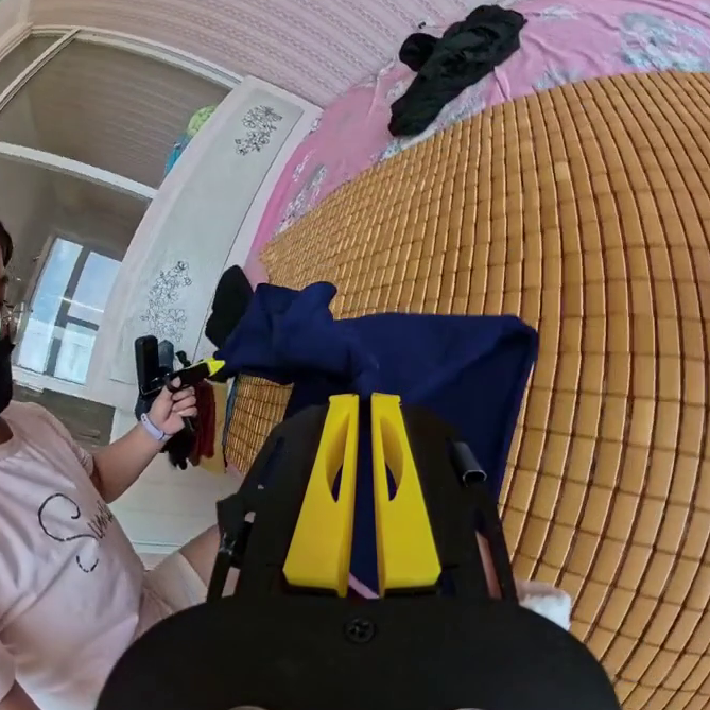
> From where this photo was taken, how far away is the spot at pixel column 463, row 217?
[A] 0.406 m
[B] 0.772 m
A
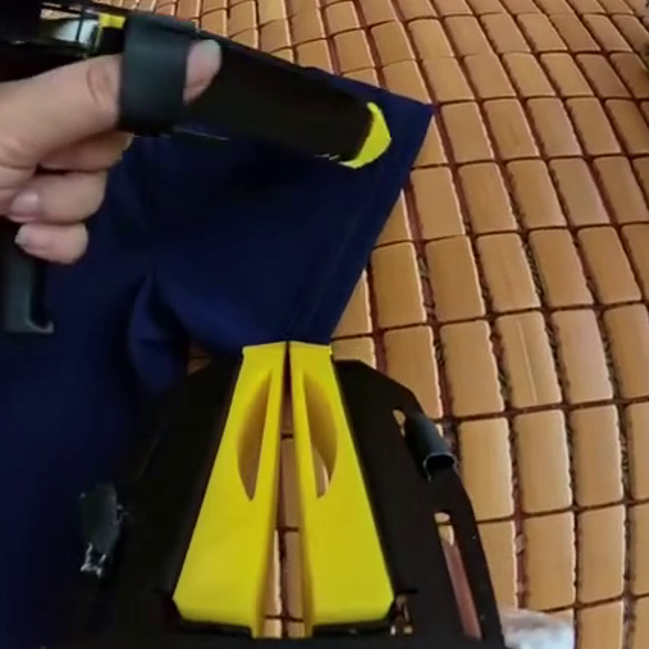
> From where this photo was taken, how far away is the spot at pixel column 198, row 564?
[A] 0.060 m
[B] 0.036 m
[C] 0.100 m
[D] 0.022 m
A
